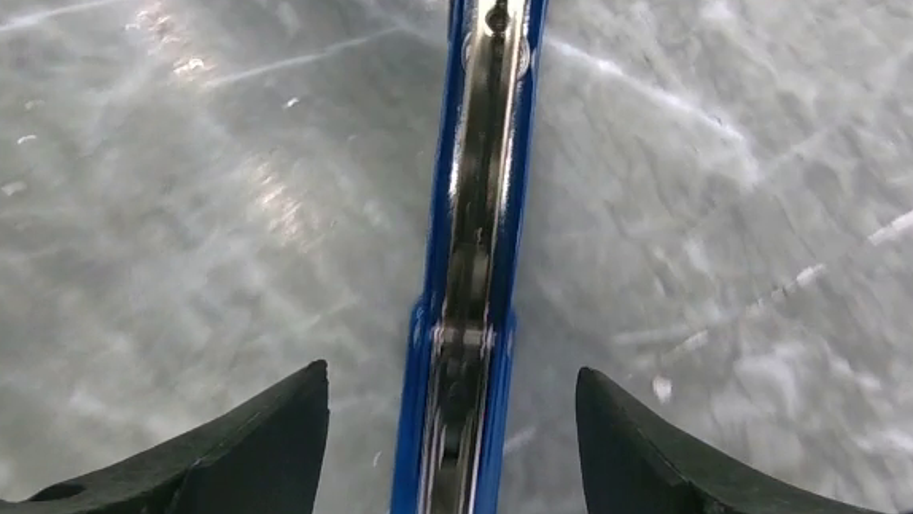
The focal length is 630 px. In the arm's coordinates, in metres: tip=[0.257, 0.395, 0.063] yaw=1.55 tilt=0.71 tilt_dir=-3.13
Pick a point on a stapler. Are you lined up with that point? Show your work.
Stapler: pixel (468, 327)
Where the gripper would land if lowered straight down: (457, 349)
Offset right in the picture ~ 0.004 m
Offset up in the picture ~ 0.007 m
Picture right, in the arm's axes = (cos(yaw), sin(yaw)) = (cos(1.55), sin(1.55)) = (0.021, 1.000)
Picture up, in the arm's axes = (-sin(yaw), cos(yaw)) = (-1.000, 0.021)
Move = offset right * picture right + offset up * picture up = 0.004 * (0.021, 1.000) + 0.007 * (-1.000, 0.021) = (-0.007, 0.004) m
Target = tip + move = (0.257, 0.395) + (-0.007, 0.004) = (0.250, 0.399) m
Length of the move = sqrt((-0.007)**2 + 0.004**2) = 0.008 m
Lined up (within 0.02 m)? 0.008 < 0.02, so yes
